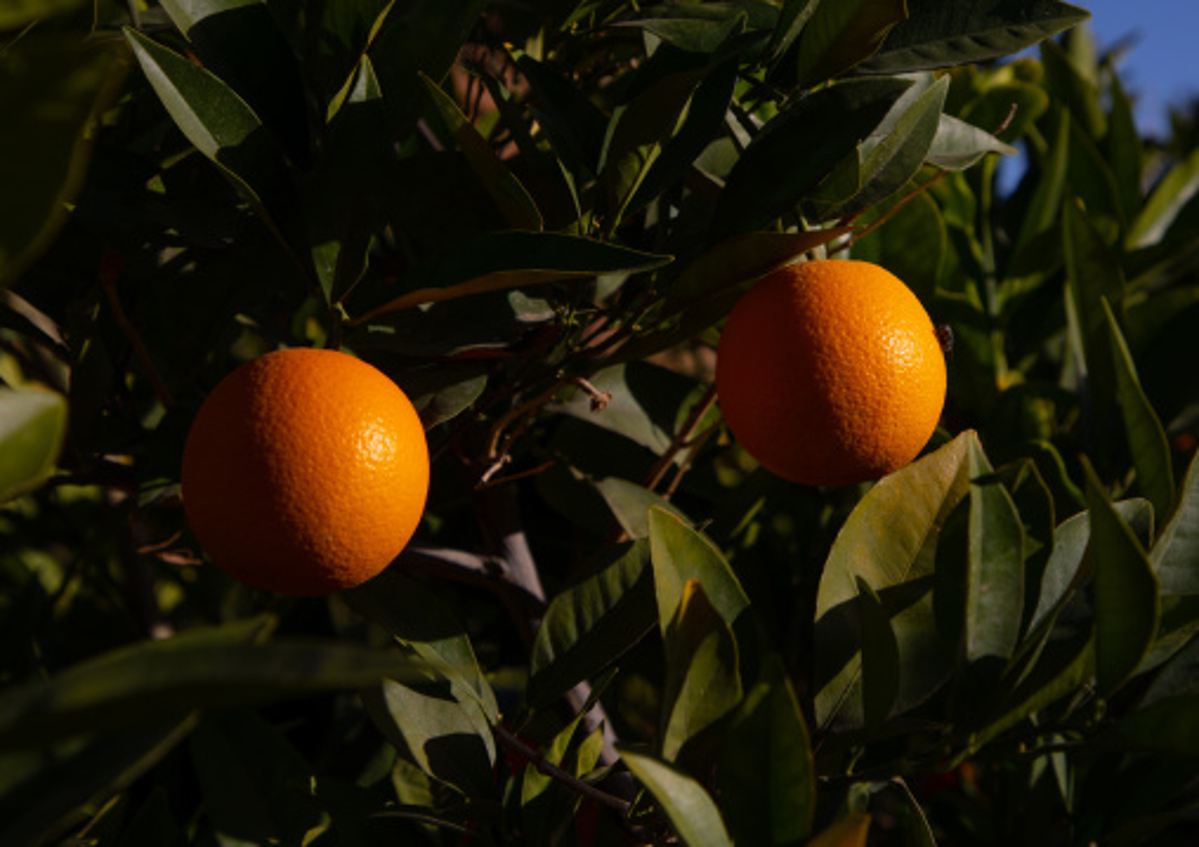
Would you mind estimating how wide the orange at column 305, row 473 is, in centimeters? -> 7.2 cm
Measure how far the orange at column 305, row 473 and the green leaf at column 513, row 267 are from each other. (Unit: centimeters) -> 8.4 cm
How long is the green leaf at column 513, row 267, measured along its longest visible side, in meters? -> 0.092 m
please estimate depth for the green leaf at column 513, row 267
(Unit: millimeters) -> 491 mm
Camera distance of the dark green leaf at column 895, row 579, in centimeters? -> 54.1 cm
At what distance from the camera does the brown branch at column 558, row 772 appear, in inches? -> 20.6 in
